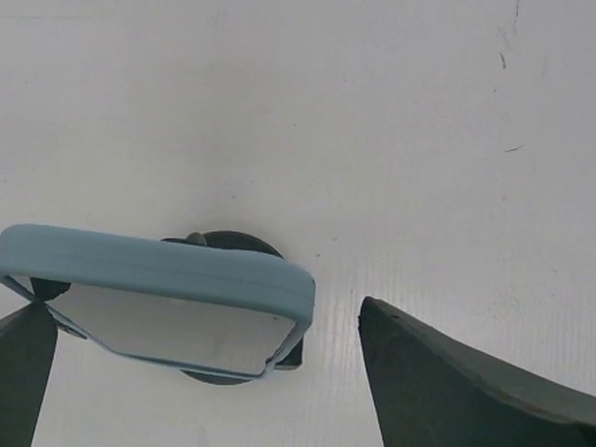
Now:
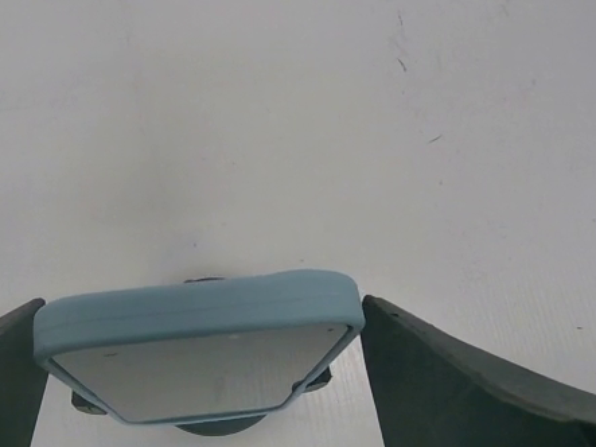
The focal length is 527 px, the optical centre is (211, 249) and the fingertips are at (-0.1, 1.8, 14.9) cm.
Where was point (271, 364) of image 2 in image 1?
[236, 335]
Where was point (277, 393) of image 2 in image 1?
[254, 363]
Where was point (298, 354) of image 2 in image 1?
[259, 333]
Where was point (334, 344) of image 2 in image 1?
[288, 332]
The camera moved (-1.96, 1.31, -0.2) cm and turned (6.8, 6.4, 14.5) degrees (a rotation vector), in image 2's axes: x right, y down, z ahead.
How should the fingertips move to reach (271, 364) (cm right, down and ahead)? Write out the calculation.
In image 1: (236, 335)
Lens distortion: small
With the camera's turn undone = (236, 335) rotated by (-6.8, -6.4, -14.5) degrees = (207, 398)
Parallax in x = 207 − 271 = -64 px
Pixels from centre = 207 − 211 = -4 px
Depth = (focal length × move right − pixels from centre × move ahead) ÷ parallax = (527 × (-1.96) − (-4) × (-0.2)) ÷ (-64) = (-1032.92 − 0.8) ÷ (-64) = -1033.72 ÷ (-64) = 16.2 cm
Right of the camera = (x − centre x) × depth ÷ focal length = (271 − 211) × 16.2 ÷ 527 = 1.8 cm
Down from the camera = (y − centre y) × depth ÷ focal length = (364 − 249) × 16.2 ÷ 527 = 3.5 cm
From the fingertips = (right, down, depth) − fingertips = (1.8, 3.5, 16.2) − (-0.1, 1.8, 14.9) = (1.9, 1.7, 1.3) cm
Between the fingers? no
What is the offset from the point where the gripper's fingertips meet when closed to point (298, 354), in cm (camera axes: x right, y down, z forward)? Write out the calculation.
In image 1: (259, 333)
Lens distortion: small
With the camera's turn undone = (259, 333) rotated by (-6.8, -6.4, -14.5) degrees = (229, 390)
Parallax in x = 229 − 298 = -69 px
Pixels from centre = 229 − 211 = 18 px
Depth = (focal length × move right − pixels from centre × move ahead) ÷ parallax = (527 × (-1.96) − 18 × (-0.2)) ÷ (-69) = (-1032.92 − (-3.6)) ÷ (-69) = -1029.32 ÷ (-69) = 14.9 cm
Right of the camera = (x − centre x) × depth ÷ focal length = (298 − 211) × 14.9 ÷ 527 = 2.5 cm
Down from the camera = (y − centre y) × depth ÷ focal length = (354 − 249) × 14.9 ÷ 527 = 3.0 cm
From the fingertips = (right, down, depth) − fingertips = (2.5, 3.0, 14.9) − (-0.1, 1.8, 14.9) = (2.6, 1.2, 0.0) cm
Between the fingers? maybe
